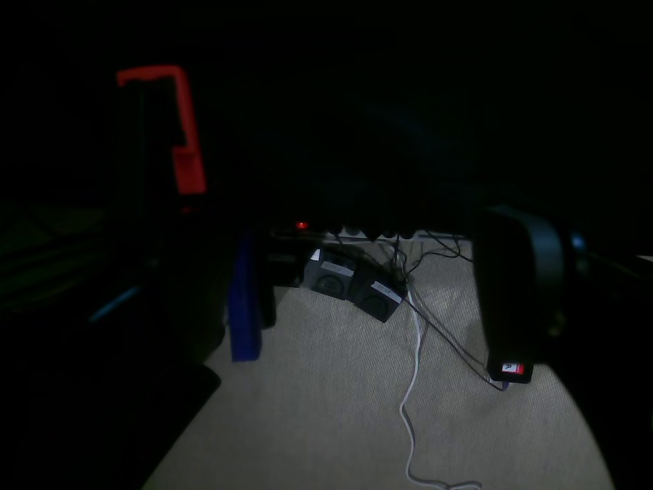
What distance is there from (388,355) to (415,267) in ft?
0.870

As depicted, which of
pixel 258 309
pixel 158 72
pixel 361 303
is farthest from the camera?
pixel 361 303

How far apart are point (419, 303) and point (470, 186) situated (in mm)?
852

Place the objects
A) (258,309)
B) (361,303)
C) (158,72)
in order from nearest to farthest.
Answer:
(158,72), (258,309), (361,303)

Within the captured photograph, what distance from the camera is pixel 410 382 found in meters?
1.024

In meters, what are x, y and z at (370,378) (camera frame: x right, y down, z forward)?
(0.127, 0.382, 1.041)

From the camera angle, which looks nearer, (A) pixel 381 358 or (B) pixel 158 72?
(B) pixel 158 72

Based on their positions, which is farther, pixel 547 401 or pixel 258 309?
pixel 547 401

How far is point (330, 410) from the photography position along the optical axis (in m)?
1.082

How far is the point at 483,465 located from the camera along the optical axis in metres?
1.046

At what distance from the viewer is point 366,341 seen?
102.1 centimetres

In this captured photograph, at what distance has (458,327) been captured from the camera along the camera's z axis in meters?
0.970

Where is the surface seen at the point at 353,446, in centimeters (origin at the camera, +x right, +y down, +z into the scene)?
(8.2, 60.4, 109.6)

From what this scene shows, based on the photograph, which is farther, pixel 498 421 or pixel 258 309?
pixel 498 421

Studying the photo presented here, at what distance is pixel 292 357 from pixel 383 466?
439 mm

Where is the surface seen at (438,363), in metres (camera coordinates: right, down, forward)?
(0.312, 0.329, 1.000)

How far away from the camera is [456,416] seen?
1024mm

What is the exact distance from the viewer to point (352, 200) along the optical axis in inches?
6.83

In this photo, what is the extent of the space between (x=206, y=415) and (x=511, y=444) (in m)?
0.915

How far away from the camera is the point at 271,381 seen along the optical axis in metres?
1.095

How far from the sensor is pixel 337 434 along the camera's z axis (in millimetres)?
1096

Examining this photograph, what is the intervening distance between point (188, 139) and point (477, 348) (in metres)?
0.990

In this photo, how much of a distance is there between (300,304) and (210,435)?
1.748ft
